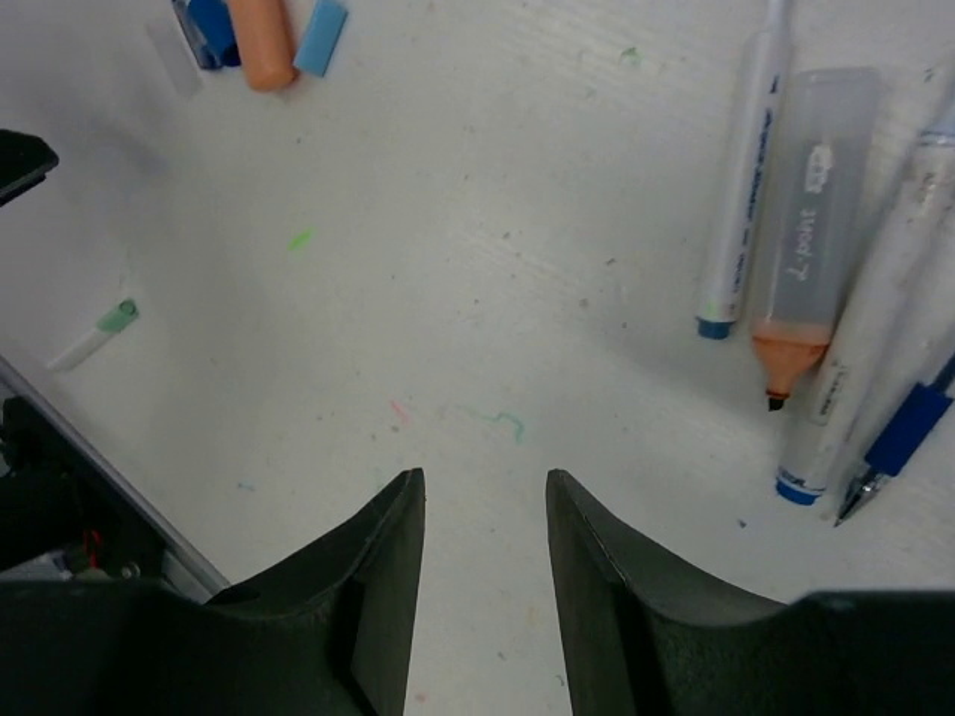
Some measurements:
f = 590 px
the orange highlighter at pixel (824, 137) major axis length (centimetres): 10.2
distance camera to the blue pen at pixel (927, 403) (centimetres): 17.1
the blue pen at pixel (927, 403) distance from the orange highlighter at pixel (824, 137) (centimetres): 8.3
